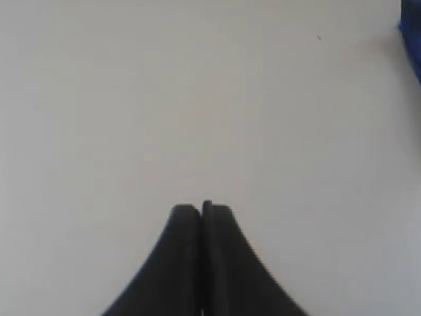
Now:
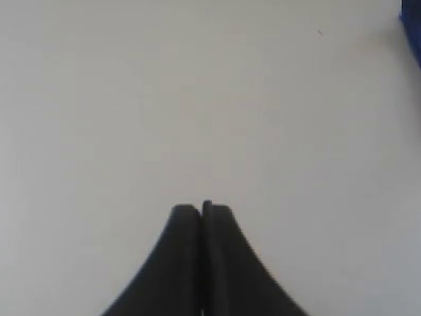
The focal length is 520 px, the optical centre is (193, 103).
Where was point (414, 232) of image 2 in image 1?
[406, 241]
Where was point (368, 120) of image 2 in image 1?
[364, 127]
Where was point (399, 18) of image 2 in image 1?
[397, 27]
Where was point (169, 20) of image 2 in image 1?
[168, 19]
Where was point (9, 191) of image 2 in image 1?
[1, 183]
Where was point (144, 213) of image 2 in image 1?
[138, 211]
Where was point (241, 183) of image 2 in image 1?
[236, 185]
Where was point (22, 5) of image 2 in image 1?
out of view
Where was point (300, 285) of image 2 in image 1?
[292, 290]
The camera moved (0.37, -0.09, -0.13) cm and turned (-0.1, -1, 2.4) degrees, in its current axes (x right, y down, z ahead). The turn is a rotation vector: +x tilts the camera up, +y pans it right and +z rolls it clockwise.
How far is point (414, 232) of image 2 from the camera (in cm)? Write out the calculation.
Same point in image 1: (406, 241)
Lens distortion: small
Without the rotation = (406, 241) rotated by (0.1, 1, -2.4) degrees = (422, 232)
Parallax in x = 422 - 414 = 8 px, too small to triangulate
Depth ≈ 26.7 cm
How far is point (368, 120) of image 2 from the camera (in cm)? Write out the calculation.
Same point in image 1: (364, 127)
Lens distortion: small
Without the rotation = (364, 127) rotated by (0.1, 1, -2.4) degrees = (375, 119)
Parallax in x = 375 - 368 = 7 px, too small to triangulate
Depth ≈ 32.9 cm
